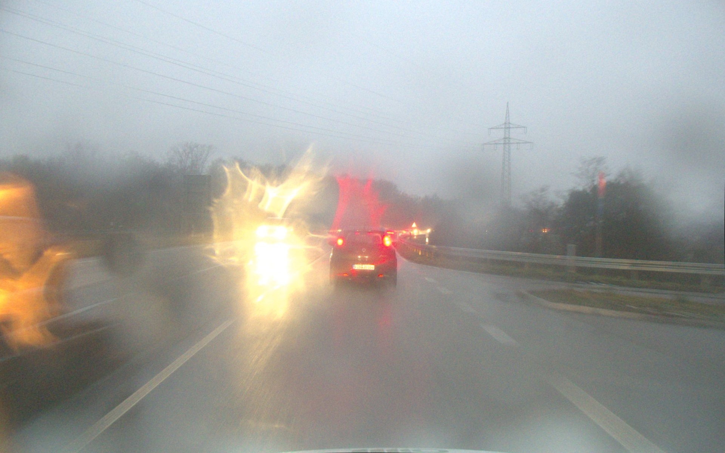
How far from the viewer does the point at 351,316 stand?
44.6ft

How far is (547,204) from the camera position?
95.3 feet

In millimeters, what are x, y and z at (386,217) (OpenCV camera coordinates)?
(414, -113, 13796)

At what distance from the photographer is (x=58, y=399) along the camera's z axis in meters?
4.85

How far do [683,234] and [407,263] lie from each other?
13.5 m

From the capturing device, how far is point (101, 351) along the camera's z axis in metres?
6.41

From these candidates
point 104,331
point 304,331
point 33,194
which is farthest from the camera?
point 33,194

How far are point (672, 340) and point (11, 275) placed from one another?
10.8 meters

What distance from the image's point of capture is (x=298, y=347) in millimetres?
7357

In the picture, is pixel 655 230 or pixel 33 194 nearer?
pixel 655 230

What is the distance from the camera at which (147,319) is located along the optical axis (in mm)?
7759

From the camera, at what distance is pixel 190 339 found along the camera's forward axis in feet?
24.4

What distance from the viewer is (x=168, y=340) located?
7377 millimetres

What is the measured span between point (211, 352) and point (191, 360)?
0.48 m

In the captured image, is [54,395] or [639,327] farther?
[639,327]

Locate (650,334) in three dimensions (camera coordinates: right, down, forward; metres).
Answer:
(4.23, 1.59, 9.16)

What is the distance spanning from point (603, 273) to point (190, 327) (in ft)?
58.8

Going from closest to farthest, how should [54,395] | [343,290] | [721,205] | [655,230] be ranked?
[54,395] < [343,290] < [655,230] < [721,205]

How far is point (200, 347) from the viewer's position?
24.2 feet

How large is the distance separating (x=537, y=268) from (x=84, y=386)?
18.8 meters

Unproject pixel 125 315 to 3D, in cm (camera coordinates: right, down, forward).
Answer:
(-323, 118, 810)

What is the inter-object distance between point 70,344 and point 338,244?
8012 millimetres

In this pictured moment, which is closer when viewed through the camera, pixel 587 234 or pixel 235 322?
pixel 235 322
